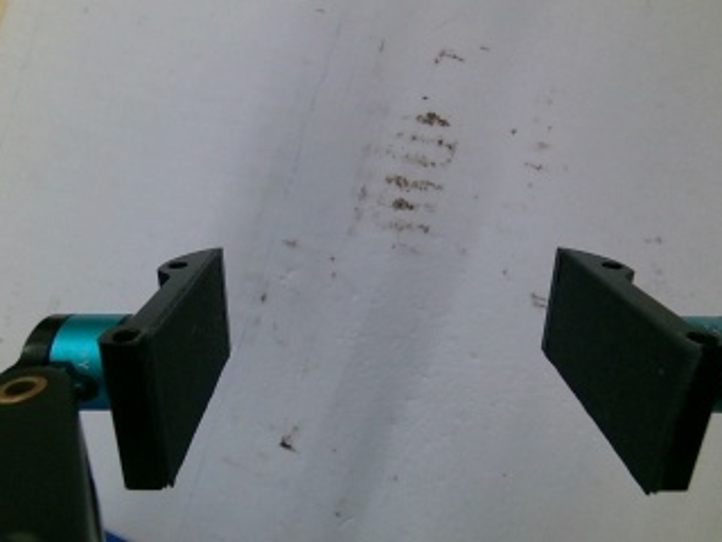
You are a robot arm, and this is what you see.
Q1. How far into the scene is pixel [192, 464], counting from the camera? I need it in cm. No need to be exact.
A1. Approximately 26 centimetres

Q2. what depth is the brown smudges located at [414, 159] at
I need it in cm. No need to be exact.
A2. Approximately 25 centimetres

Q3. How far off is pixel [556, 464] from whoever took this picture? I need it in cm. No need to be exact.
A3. Approximately 23 centimetres

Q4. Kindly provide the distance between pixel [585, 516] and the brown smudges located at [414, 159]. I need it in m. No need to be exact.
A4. Approximately 0.19 metres

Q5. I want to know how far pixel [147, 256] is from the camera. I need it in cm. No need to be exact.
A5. Approximately 27 centimetres

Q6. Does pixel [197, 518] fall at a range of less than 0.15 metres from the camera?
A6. Nope

